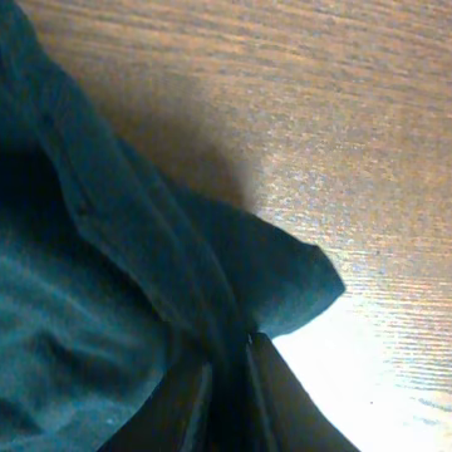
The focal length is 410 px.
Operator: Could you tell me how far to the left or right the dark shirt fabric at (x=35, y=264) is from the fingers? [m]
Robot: 0.072 m left
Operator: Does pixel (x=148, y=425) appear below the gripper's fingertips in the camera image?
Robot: Yes
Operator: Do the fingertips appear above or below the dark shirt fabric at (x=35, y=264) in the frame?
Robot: Below
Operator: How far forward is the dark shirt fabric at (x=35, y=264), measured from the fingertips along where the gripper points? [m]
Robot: Around 0.059 m
